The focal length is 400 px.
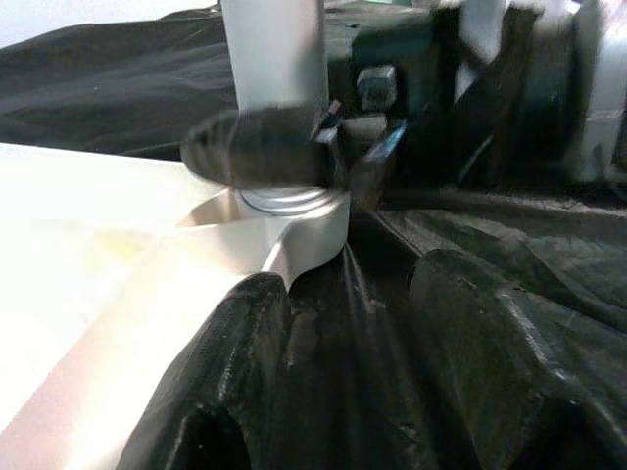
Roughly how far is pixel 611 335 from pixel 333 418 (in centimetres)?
11.1

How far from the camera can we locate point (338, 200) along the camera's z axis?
0.556ft

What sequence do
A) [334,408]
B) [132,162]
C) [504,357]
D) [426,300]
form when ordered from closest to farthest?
[504,357] < [426,300] < [334,408] < [132,162]

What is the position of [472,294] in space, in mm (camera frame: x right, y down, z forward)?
(29, 11, 74)

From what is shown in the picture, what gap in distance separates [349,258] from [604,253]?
117 mm

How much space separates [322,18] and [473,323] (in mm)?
110

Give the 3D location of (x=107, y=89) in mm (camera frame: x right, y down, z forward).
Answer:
(-182, -127, 336)

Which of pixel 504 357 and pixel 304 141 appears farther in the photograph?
pixel 304 141

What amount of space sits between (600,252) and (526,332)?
151 mm

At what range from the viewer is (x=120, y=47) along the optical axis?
417 millimetres

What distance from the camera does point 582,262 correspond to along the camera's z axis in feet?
0.58

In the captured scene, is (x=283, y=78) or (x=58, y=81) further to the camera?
(x=58, y=81)

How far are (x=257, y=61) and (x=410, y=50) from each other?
0.05 meters

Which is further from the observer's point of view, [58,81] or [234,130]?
[58,81]

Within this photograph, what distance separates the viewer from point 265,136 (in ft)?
0.38

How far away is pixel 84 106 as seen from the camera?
31.1 cm

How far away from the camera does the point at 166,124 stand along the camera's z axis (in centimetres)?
28.1

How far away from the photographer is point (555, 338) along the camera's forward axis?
0.06 metres

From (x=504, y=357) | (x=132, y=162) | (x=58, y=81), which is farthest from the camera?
(x=58, y=81)

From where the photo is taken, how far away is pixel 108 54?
1.321ft

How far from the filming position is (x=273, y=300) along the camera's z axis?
0.08 metres

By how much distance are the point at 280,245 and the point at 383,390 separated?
67 mm

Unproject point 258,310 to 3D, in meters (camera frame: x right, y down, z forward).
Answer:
(-0.011, 0.014, 0.075)
